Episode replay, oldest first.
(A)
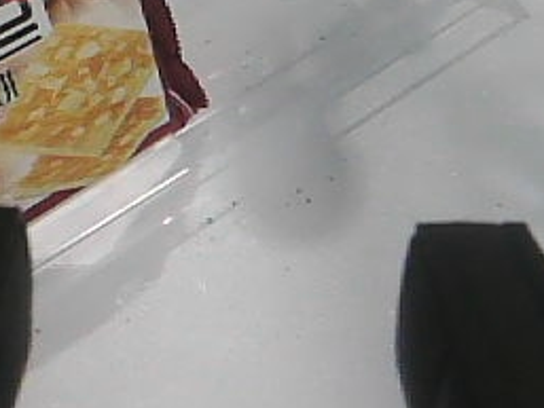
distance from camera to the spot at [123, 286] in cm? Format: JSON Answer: {"answer_cm": 40.9}
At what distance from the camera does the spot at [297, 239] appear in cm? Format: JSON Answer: {"answer_cm": 42.0}
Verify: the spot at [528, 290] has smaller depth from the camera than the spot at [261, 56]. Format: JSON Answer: {"answer": true}
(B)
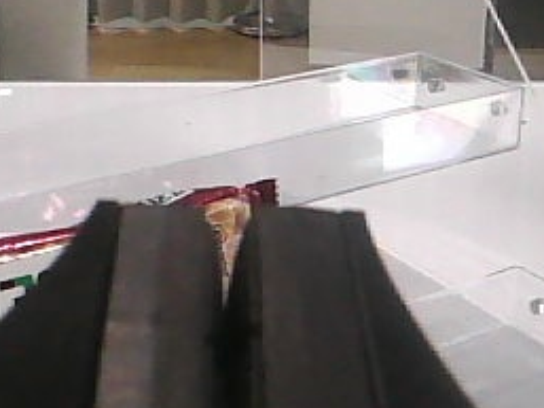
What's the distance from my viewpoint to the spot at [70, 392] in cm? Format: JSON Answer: {"answer_cm": 8.1}
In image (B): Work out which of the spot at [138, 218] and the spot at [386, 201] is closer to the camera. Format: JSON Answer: {"answer": "spot at [138, 218]"}
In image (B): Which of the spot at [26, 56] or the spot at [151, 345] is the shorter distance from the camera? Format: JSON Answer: {"answer": "spot at [151, 345]"}
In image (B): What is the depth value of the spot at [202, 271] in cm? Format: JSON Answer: {"answer_cm": 10.5}
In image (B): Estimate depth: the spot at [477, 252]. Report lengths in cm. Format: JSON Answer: {"answer_cm": 63.6}
